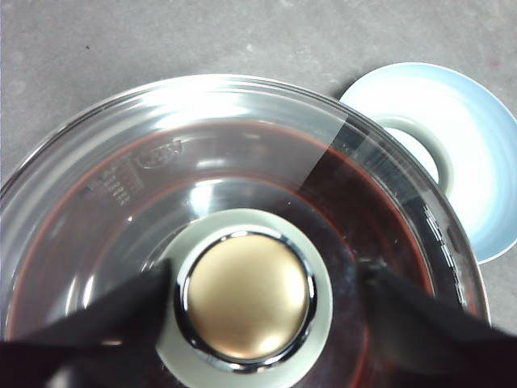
From the gripper camera's point of view, where exactly is the round knob? Please answer with x, y, z in cm using the axes x right, y down, z forward.
-0.5, 2.9, 11.7
where is the lid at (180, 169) relative to the camera? answer as x, y, z in cm, using x right, y down, z forward.
-4.8, -1.4, 20.9
